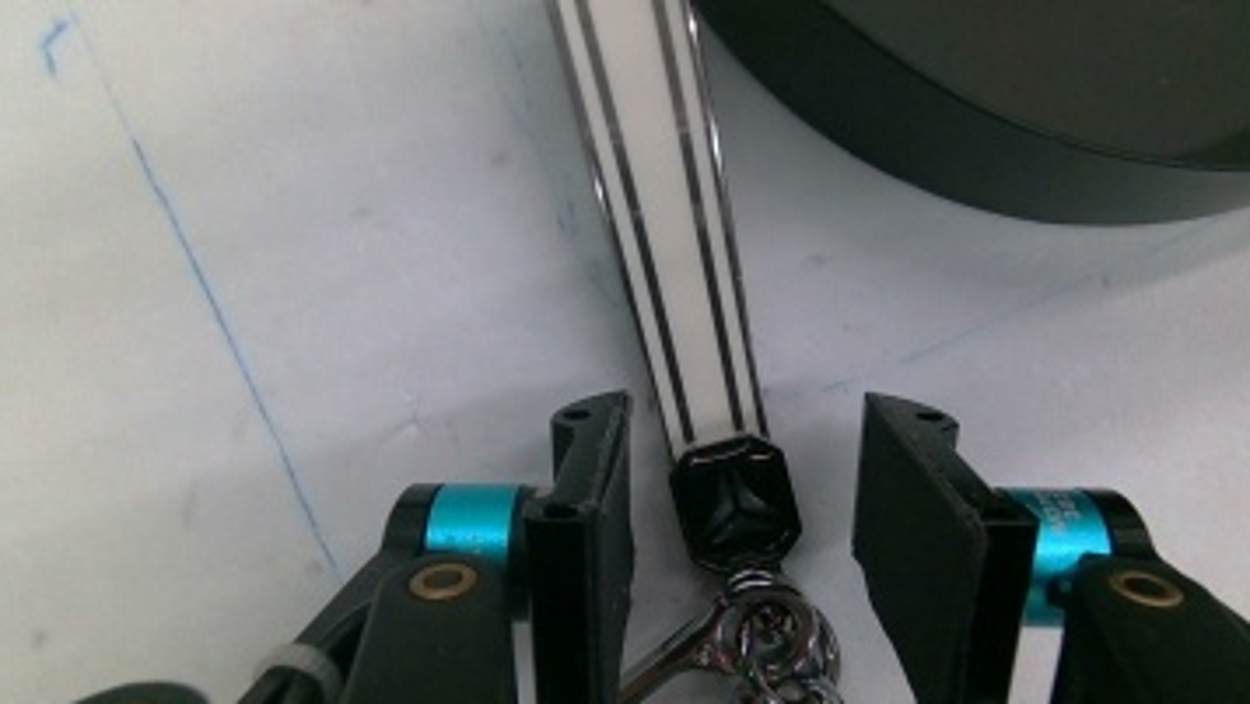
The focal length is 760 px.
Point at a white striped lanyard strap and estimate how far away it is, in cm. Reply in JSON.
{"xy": [628, 40], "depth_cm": 8.9}
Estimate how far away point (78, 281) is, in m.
0.111
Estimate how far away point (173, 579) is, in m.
0.112
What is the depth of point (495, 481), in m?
0.113
